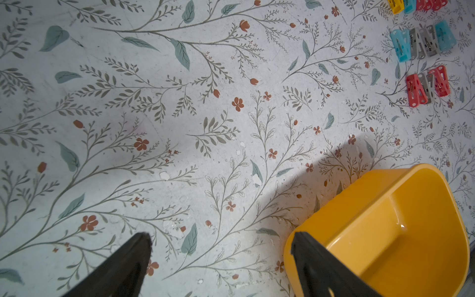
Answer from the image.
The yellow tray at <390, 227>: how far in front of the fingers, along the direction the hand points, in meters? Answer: ~0.133 meters
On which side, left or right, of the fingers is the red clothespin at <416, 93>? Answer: right
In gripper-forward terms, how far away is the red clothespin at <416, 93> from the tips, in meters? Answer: ~0.264 meters
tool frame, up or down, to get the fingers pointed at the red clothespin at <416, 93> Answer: up
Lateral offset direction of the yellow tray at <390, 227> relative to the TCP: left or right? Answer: right
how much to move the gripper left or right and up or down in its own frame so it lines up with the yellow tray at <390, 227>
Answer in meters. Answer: 0.276 meters right / 0.155 meters down
